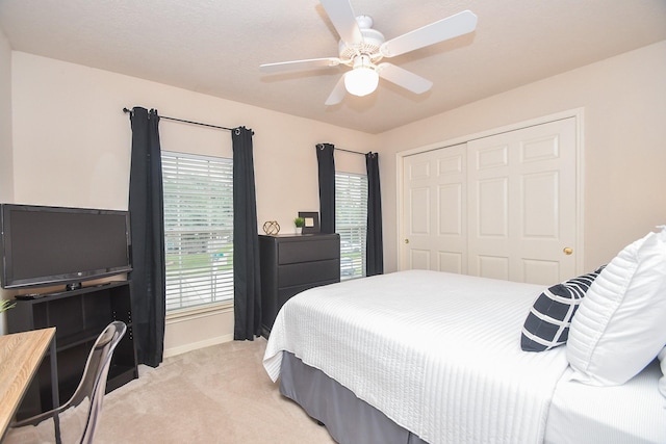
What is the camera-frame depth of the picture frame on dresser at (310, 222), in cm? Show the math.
Opposite edges: (308, 211), (308, 234)
Actual size parallel to the image plane ≈ 27.3 cm
Size in pixels = 234 - 211 = 23 px
Focal length ≈ 300 px
Distance = focal length · actual size / size in pixels = 300 · 27.3 / 23 = 356.1 cm
